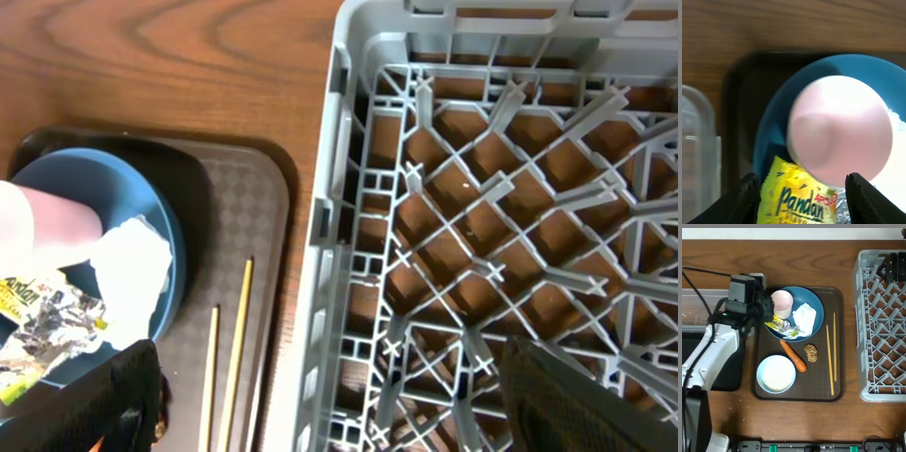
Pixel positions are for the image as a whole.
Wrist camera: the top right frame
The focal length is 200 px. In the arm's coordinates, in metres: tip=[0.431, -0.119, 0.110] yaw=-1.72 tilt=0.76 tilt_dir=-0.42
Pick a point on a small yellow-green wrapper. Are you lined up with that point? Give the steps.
Small yellow-green wrapper: pixel (793, 202)
Spot straight below the gripper: (780, 176)
Offset right in the image ≈ 0.010 m
Offset up in the image ≈ -0.020 m
Image right, in the arm's axes = (cos(yaw), sin(yaw)) = (cos(-1.72), sin(-1.72)) = (-0.149, -0.989)
Image up, in the arm's axes = (-sin(yaw), cos(yaw)) = (0.989, -0.149)
Move = offset right × image right + offset up × image up = 0.010 × (-0.149, -0.989) + (-0.020) × (0.989, -0.149) = (-0.021, -0.007) m
Goal = tip + move = (0.431, -0.119) + (-0.021, -0.007) = (0.410, -0.126) m
Distance to move = √((-0.021)² + (-0.007)²) = 0.022 m
Lined up (within 0.02 m)? 0.022 ≥ 0.02, so no
